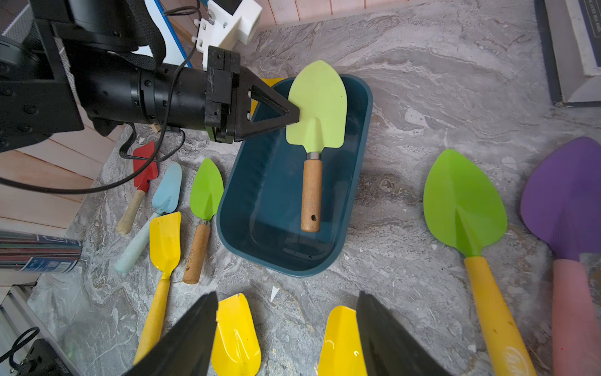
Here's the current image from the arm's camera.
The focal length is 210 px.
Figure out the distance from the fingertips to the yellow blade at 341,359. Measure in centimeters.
roughly 18.4 centimeters
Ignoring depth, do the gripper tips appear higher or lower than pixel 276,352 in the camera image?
higher
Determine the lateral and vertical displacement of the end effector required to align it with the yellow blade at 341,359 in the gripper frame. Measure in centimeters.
right 5.5 centimeters; down 16.5 centimeters
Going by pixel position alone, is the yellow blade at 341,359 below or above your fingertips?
below
